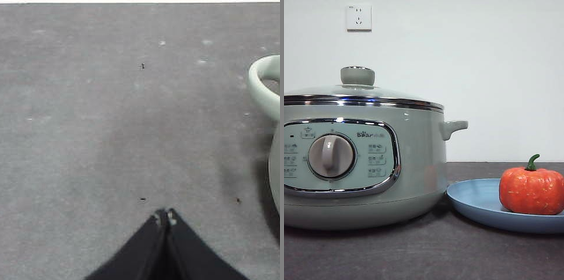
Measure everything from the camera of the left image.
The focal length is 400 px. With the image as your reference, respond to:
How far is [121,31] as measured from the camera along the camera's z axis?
0.625 m

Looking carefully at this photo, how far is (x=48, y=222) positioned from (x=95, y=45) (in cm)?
34.3

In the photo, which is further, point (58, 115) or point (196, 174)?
point (58, 115)

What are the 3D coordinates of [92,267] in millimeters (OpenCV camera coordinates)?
(-30, 82, 261)

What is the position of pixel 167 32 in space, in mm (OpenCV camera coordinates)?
(43, -167, 618)

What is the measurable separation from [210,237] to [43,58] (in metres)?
0.362

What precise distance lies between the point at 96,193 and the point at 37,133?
0.109 meters

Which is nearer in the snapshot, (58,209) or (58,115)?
(58,209)

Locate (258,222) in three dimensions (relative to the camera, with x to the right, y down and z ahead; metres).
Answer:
(0.086, 0.060, 0.287)

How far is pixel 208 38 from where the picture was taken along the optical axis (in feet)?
1.946

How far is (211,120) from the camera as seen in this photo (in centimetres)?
40.3

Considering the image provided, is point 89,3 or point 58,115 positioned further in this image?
point 89,3

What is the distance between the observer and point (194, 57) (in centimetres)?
53.7

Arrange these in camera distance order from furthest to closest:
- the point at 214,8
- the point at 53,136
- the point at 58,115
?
the point at 214,8 > the point at 58,115 > the point at 53,136

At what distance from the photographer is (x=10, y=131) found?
0.394 metres

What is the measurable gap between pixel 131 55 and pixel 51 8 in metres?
0.266

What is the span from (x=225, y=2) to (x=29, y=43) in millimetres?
378

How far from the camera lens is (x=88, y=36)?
608 mm

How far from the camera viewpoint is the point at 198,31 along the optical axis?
0.619m

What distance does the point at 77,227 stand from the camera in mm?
290

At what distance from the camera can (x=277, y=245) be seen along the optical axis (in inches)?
10.56

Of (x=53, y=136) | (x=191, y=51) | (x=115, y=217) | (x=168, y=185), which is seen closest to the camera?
(x=115, y=217)

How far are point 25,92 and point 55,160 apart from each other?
13.9cm
